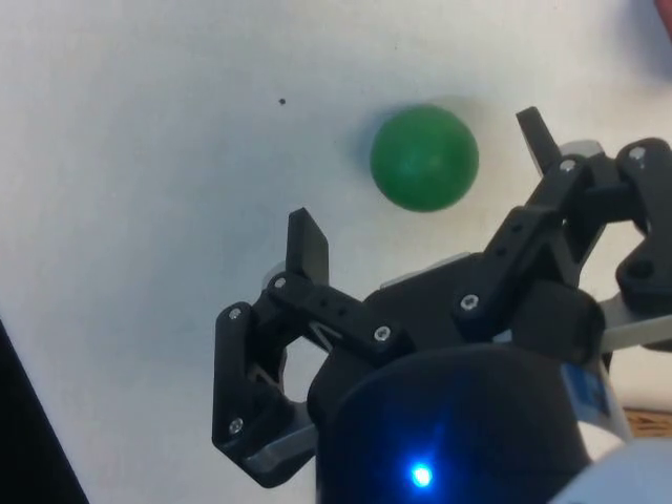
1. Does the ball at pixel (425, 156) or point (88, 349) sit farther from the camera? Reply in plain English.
Between the ball at pixel (425, 156) and point (88, 349), the one lying at greater depth is point (88, 349).
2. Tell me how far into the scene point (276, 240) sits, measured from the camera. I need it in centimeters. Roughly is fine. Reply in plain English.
The distance between the lens and point (276, 240) is 32 centimeters.
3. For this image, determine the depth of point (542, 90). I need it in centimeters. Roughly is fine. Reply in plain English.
Point (542, 90) sits 27 centimeters from the camera.
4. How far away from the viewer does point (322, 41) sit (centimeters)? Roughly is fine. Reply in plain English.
Along the camera's viewing axis, point (322, 41) is 26 centimeters out.
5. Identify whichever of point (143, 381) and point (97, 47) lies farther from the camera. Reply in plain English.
Measured from the camera, the farther of point (143, 381) and point (97, 47) is point (143, 381).
